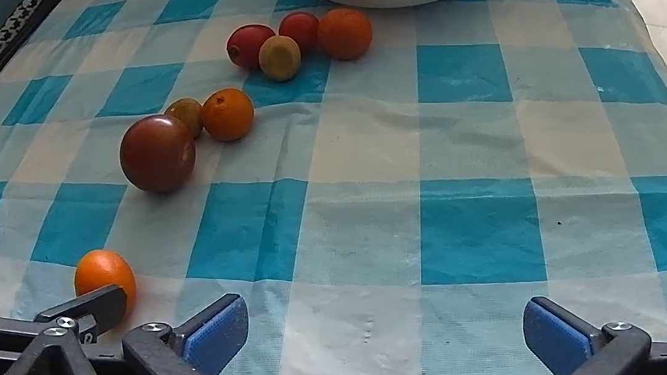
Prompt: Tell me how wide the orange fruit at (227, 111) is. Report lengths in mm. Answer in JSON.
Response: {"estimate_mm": 29}

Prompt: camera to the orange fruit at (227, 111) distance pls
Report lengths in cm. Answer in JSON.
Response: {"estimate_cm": 22.9}

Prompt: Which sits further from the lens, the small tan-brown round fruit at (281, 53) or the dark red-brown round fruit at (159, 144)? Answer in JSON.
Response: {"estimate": "small tan-brown round fruit"}

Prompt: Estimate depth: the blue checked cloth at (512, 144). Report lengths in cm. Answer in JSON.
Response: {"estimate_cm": 22.6}

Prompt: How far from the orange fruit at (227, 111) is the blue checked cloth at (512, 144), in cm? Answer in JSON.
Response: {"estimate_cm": 15.1}

